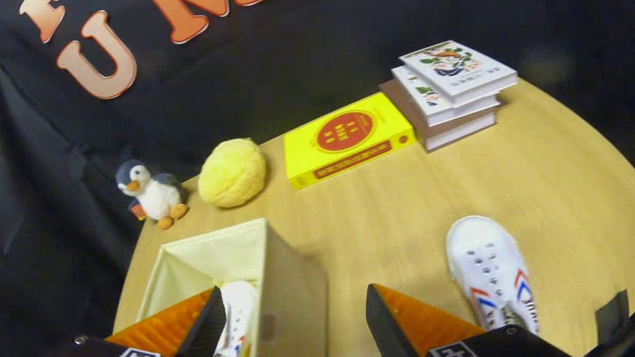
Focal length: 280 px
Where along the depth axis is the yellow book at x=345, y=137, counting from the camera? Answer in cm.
56.2 centimeters.

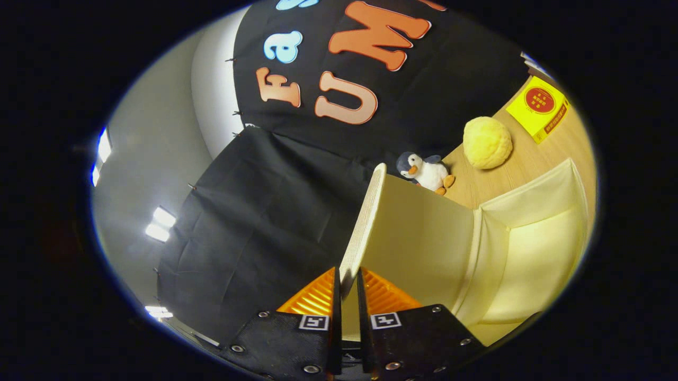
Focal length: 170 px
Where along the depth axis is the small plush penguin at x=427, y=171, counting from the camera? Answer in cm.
57.0 centimeters.

